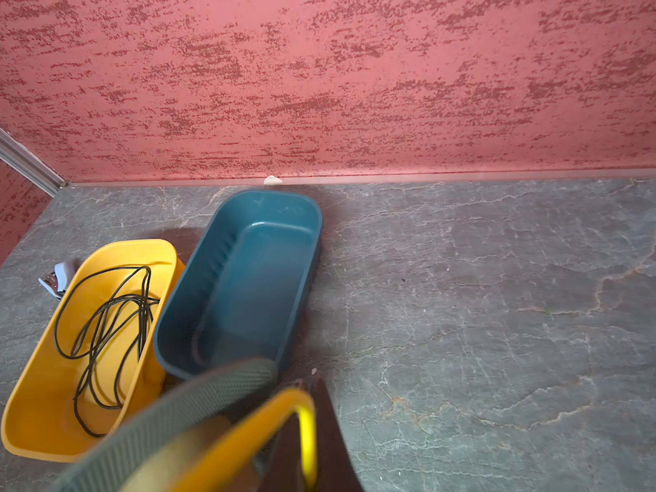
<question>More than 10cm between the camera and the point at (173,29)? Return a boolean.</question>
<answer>True</answer>
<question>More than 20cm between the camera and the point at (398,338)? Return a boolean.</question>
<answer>True</answer>
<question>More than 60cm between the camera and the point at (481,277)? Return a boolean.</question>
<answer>False</answer>
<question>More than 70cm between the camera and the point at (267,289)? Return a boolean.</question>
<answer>False</answer>
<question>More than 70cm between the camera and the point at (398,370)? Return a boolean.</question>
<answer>False</answer>
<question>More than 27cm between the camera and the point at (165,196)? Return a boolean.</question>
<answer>True</answer>
